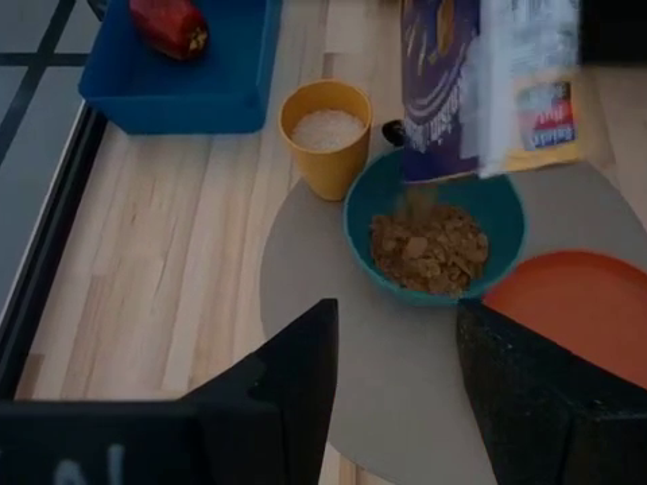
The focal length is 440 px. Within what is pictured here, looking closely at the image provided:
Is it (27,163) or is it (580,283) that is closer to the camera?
(580,283)

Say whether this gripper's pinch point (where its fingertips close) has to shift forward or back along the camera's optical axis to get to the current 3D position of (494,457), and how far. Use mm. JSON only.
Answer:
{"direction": "back", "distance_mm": 26}

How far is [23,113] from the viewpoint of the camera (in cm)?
173.9

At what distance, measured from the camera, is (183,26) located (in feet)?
1.673

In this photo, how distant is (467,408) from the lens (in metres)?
0.355

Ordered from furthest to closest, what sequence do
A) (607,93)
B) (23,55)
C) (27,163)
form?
(23,55), (27,163), (607,93)

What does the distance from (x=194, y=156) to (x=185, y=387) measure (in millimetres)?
246

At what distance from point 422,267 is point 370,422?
138 mm

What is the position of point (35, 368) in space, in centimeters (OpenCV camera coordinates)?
(-25.8, 11.4, 41.5)

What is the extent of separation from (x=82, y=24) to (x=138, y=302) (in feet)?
6.470

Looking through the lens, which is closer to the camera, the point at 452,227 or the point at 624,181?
the point at 452,227

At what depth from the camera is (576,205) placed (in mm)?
420

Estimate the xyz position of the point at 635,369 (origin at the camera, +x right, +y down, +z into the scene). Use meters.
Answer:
(0.261, 0.107, 0.339)

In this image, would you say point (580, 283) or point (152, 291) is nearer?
point (580, 283)

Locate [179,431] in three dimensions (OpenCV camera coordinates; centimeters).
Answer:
(-1.1, 1.5, 3.5)

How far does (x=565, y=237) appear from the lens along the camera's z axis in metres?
0.407

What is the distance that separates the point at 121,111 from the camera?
47.4cm

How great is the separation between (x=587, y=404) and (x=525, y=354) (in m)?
0.016

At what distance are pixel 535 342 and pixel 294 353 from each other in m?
0.044

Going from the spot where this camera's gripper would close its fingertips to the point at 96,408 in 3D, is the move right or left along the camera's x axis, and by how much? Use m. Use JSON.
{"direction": "left", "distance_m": 0.039}

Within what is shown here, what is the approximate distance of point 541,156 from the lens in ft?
0.495

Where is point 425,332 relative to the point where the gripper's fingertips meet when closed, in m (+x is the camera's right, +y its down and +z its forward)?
(0.071, 0.061, 0.278)

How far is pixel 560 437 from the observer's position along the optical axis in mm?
59

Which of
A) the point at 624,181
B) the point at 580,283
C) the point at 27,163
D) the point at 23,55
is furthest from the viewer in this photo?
the point at 23,55

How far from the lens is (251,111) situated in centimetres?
46.8

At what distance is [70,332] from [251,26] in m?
0.412

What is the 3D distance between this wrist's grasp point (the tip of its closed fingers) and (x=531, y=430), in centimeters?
4.4
